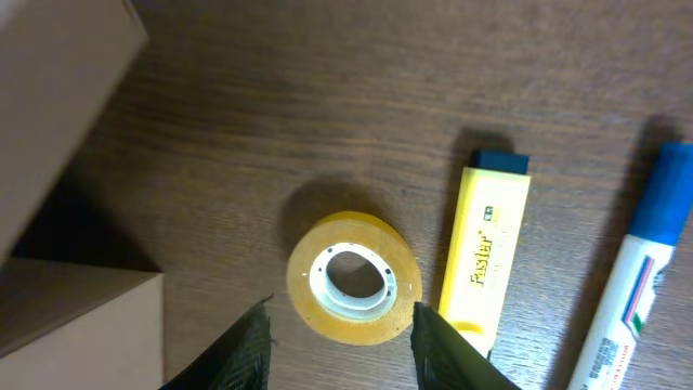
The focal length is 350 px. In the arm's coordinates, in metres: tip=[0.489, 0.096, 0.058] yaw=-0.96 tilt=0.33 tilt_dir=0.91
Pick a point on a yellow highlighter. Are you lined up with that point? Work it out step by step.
Yellow highlighter: pixel (494, 187)
Where the gripper would land: (358, 251)
Gap right in the picture: about 0.055 m
Gap up in the picture: about 0.031 m
Picture right, in the arm's axes = (cos(yaw), sin(yaw)) = (cos(-0.96), sin(-0.96)) = (0.574, -0.819)
Picture up, in the arm's axes = (-sin(yaw), cos(yaw)) = (0.819, 0.574)
Move = gap right * picture right + gap up * picture up = 0.055 * (0.574, -0.819) + 0.031 * (0.819, 0.574) = (0.057, -0.027) m
New position = tip + move = (0.489, 0.096) + (0.057, -0.027) = (0.546, 0.069) m
Distance to move = sqrt(0.057^2 + (-0.027)^2) = 0.063 m
Lined up (within 0.02 m)? 0.063 >= 0.02, so no
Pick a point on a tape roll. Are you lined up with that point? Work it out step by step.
Tape roll: pixel (360, 321)
Where the gripper would land: (358, 251)
Gap right in the picture: about 0.002 m
Gap up in the picture: about -0.027 m
Picture right, in the arm's axes = (cos(yaw), sin(yaw)) = (cos(-0.96), sin(-0.96)) = (0.574, -0.819)
Picture up, in the arm's axes = (-sin(yaw), cos(yaw)) = (0.819, 0.574)
Move = gap right * picture right + gap up * picture up = 0.002 * (0.574, -0.819) + (-0.027) * (0.819, 0.574) = (-0.021, -0.017) m
New position = tip + move = (0.489, 0.096) + (-0.021, -0.017) = (0.468, 0.079) m
Distance to move = sqrt((-0.021)^2 + (-0.017)^2) = 0.027 m
Lined up (within 0.02 m)? 0.027 >= 0.02, so no
